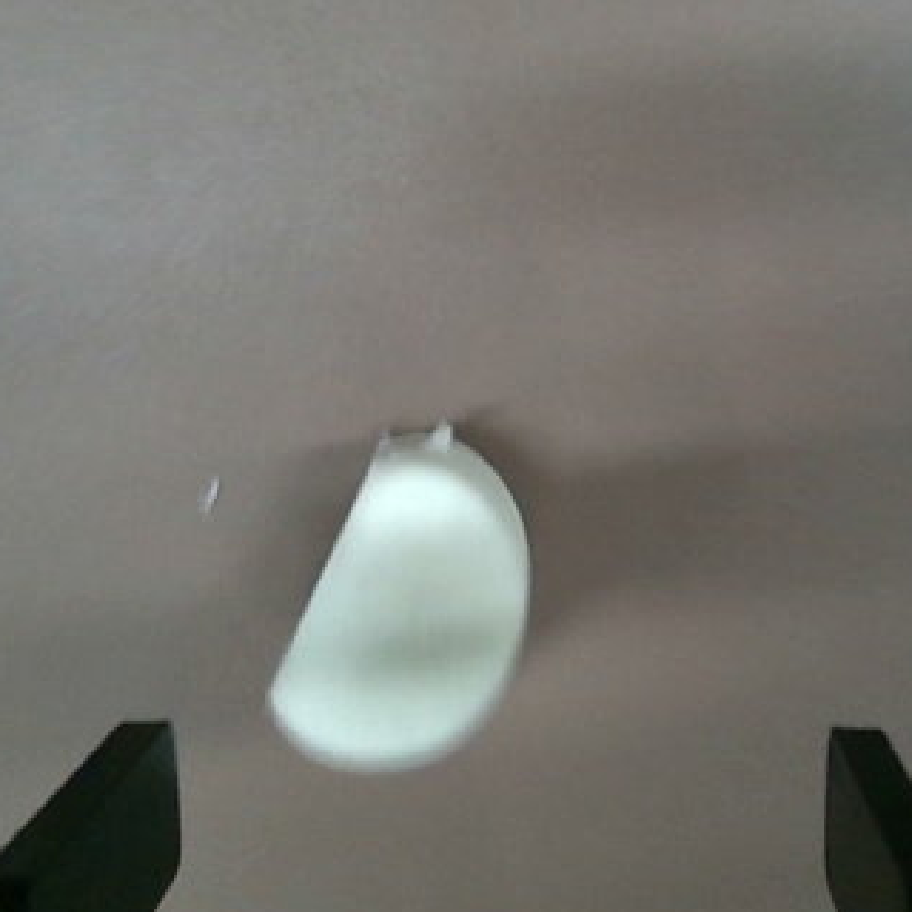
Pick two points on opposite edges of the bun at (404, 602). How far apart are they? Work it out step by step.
Physical span ≈ 4.2 cm
Edge pixels: (325, 566), (520, 655)
Span in pixels = √((520 - 325)² + (655 - 566)²) = 214 px
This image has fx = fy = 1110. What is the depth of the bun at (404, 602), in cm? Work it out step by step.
Distance = focal length × physical span / span in pixels = 1110 × 4.2 / 214 = 21.8 cm
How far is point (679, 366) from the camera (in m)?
0.24
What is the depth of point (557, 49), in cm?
22.2
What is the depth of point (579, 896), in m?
0.26
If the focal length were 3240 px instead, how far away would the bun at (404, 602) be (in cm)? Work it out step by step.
Distance = focal length × physical span / span in pixels = 3240 × 4.2 / 214 = 63.6 cm
